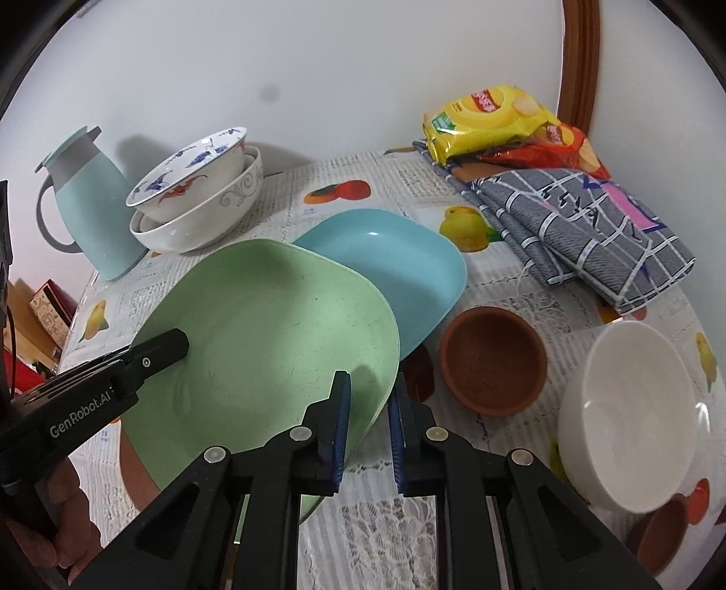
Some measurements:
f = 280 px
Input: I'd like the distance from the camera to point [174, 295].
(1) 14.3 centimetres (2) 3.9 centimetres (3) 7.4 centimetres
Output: (1) 14.3 centimetres
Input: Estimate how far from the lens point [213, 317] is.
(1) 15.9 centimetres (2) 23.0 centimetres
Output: (1) 15.9 centimetres
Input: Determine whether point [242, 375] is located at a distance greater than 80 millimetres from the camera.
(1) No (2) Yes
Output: (2) Yes
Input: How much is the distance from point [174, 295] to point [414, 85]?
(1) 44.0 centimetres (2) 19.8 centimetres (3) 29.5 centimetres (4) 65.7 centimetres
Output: (1) 44.0 centimetres
